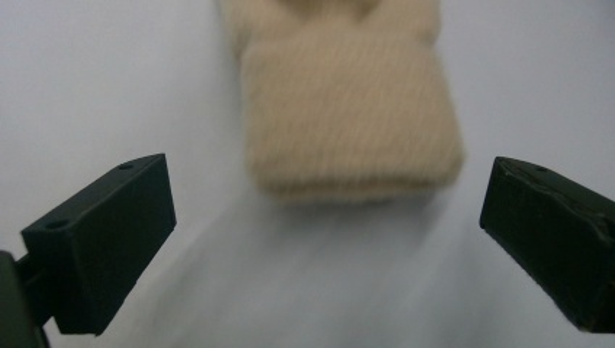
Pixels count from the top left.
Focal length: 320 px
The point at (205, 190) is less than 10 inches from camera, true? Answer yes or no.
yes

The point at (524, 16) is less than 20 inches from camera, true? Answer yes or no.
yes

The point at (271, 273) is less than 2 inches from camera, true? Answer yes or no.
no

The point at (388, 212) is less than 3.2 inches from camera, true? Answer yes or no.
no

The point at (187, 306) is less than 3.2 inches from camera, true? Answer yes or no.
no

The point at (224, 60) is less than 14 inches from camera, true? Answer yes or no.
yes

